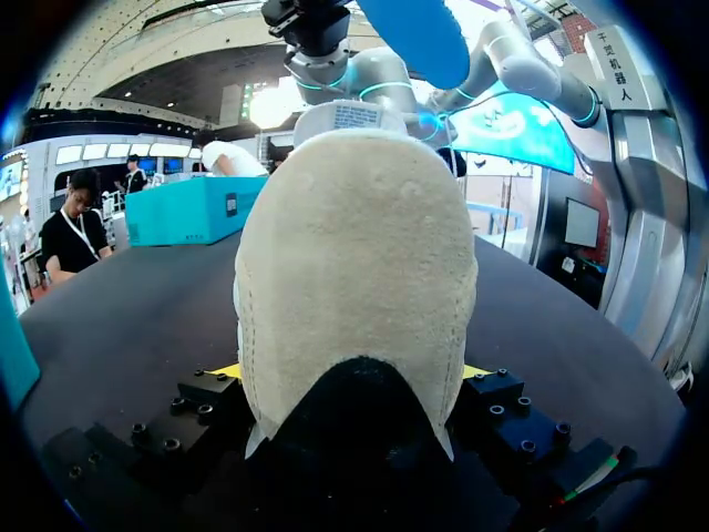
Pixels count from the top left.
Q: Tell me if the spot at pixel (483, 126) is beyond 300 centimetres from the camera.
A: No
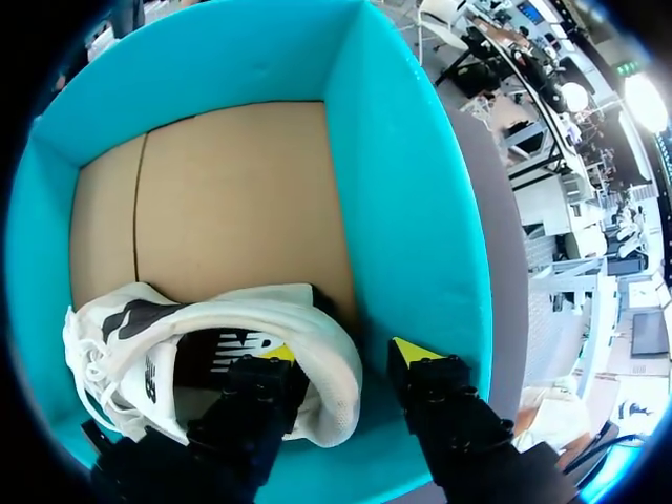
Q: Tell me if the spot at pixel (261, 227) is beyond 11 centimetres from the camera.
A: Yes
